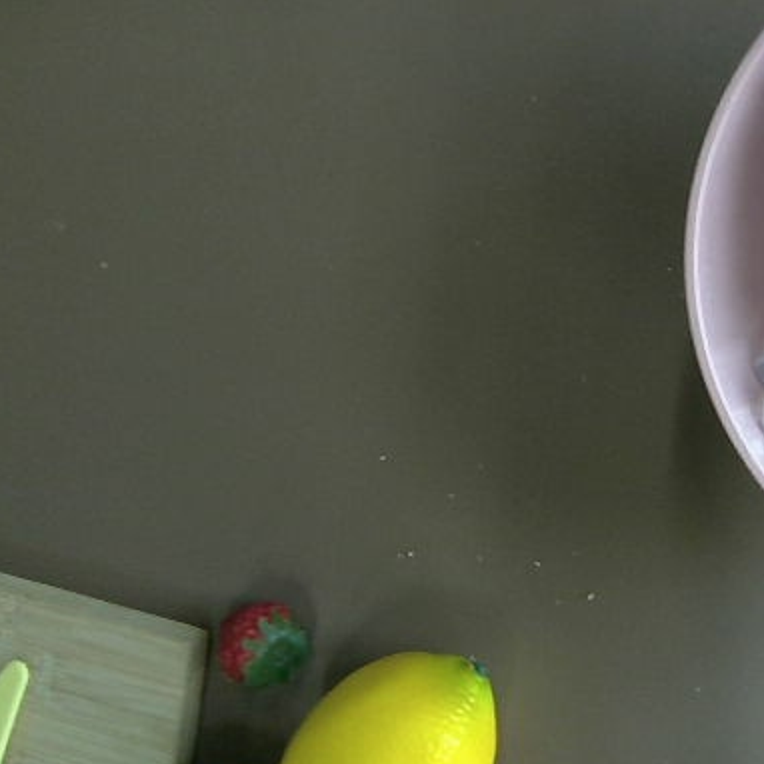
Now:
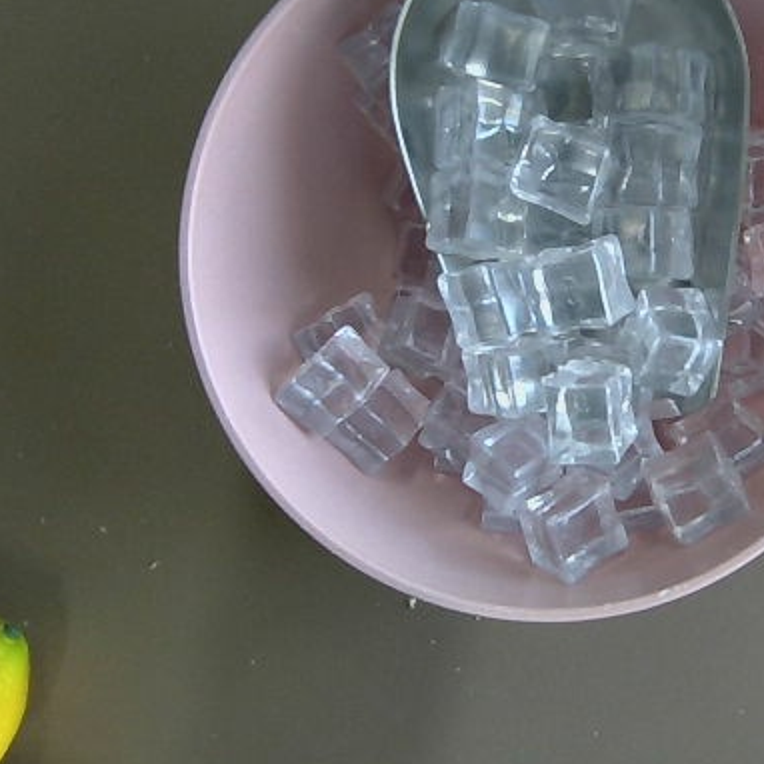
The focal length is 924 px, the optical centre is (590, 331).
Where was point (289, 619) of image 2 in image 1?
[728, 644]
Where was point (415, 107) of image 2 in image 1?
out of view
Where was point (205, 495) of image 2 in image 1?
[632, 525]
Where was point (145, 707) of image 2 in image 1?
[593, 735]
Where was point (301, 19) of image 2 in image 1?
out of view
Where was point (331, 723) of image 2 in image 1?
out of view
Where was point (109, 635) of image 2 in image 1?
[552, 666]
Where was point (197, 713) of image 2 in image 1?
[644, 740]
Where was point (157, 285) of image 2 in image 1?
[566, 322]
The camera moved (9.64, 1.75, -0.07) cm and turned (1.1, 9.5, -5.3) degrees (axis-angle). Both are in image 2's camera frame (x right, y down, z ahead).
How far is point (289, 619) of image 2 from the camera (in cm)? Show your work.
In image 1: (728, 644)
Lens distortion: small
Without the rotation = (728, 644) rotated by (-1.1, -9.5, 5.3) degrees = (544, 666)
Shift in x = 544 − 289 = 255 px
Pixels from centre = 544 − 590 = -46 px
Depth = (focal length × move right − pixels from centre × move ahead) / shift = (924 × 9.64 − (-46) × (-0.07)) / 255 = (8907.36 − 3.22) / 255 = 8904.14 / 255 = 34.9 cm
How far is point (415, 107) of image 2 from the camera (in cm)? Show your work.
In image 1: out of view, so can't triangulate
Estimated depth ≈ 26.2 cm
